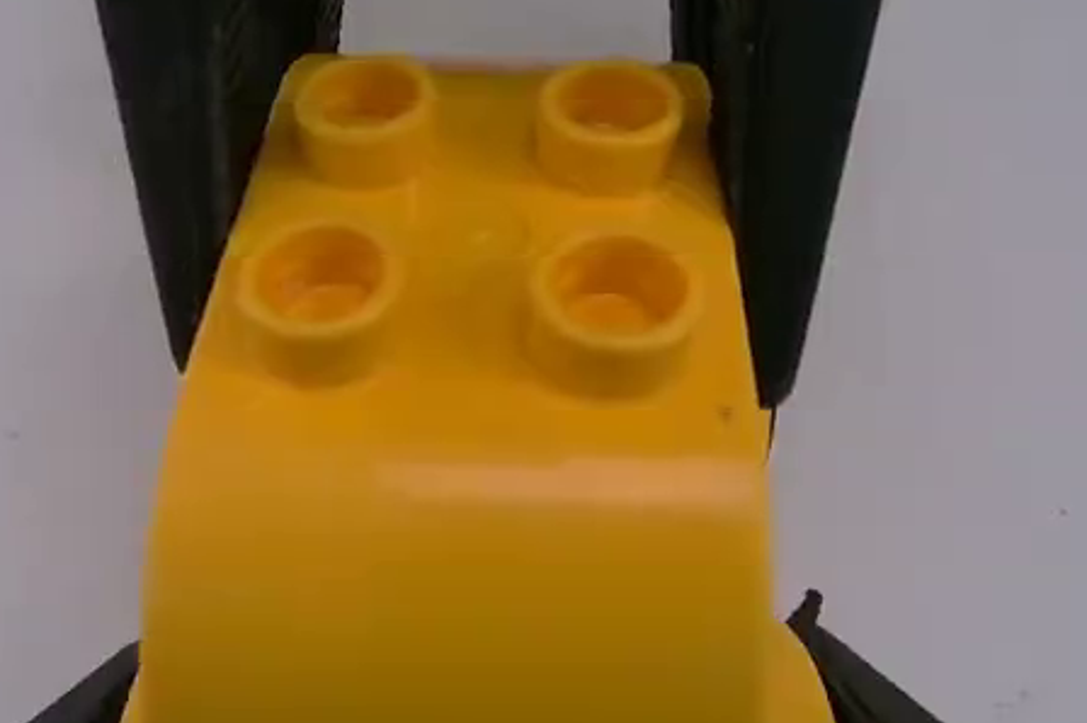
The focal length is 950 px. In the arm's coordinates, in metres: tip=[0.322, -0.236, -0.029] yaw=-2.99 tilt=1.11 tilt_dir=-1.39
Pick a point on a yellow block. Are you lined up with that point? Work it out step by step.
Yellow block: pixel (462, 600)
Where the gripper would land if lowered straight down: (474, 685)
Offset right in the picture ~ 0.001 m
Offset up in the picture ~ -0.010 m (measured in the arm's xy plane; from this camera angle, the point appears above the landing spot)
Picture right, in the arm's axes = (cos(yaw), sin(yaw)) = (cos(-2.99), sin(-2.99)) = (-0.989, -0.151)
Picture up, in the arm's axes = (-sin(yaw), cos(yaw)) = (0.151, -0.989)
Move = offset right * picture right + offset up * picture up = 0.001 * (-0.989, -0.151) + (-0.010) * (0.151, -0.989) = (-0.002, 0.010) m
Target = tip + move = (0.322, -0.236) + (-0.002, 0.010) = (0.320, -0.226) m
Distance to move = sqrt((-0.002)**2 + 0.010**2) = 0.010 m
Lined up (within 0.02 m)? 0.010 < 0.02, so yes
